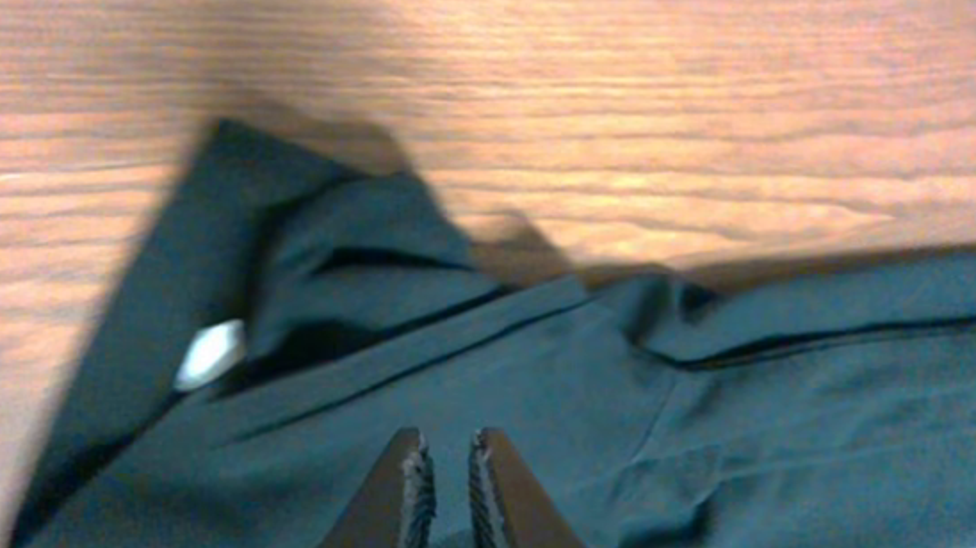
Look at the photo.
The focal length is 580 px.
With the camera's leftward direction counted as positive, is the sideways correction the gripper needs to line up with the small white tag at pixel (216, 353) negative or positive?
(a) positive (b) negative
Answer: (a) positive
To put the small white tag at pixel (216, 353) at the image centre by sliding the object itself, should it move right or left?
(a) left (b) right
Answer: (b) right
